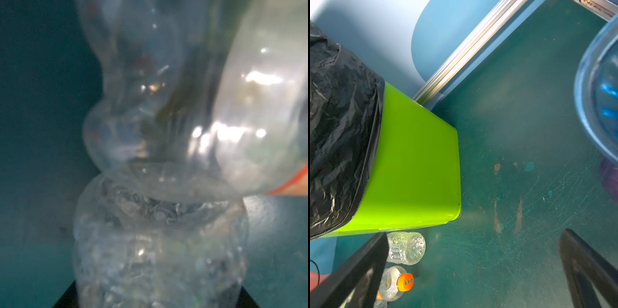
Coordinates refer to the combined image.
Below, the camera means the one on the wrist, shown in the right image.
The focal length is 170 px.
[INFO] end effector to the orange cap located at [406, 282] axial (meters): 0.149
[INFO] range to the lime-green bin located at [417, 170] (meters): 0.316
[INFO] required vertical end effector shift to the orange cap located at [406, 282], wrist frame (meters; positive means down): 0.344
[INFO] the lime-green bin located at [417, 170] L-R distance from jaws (meters; positive means right): -0.089
[INFO] the orange cap located at [406, 282] left-right relation to gripper: left
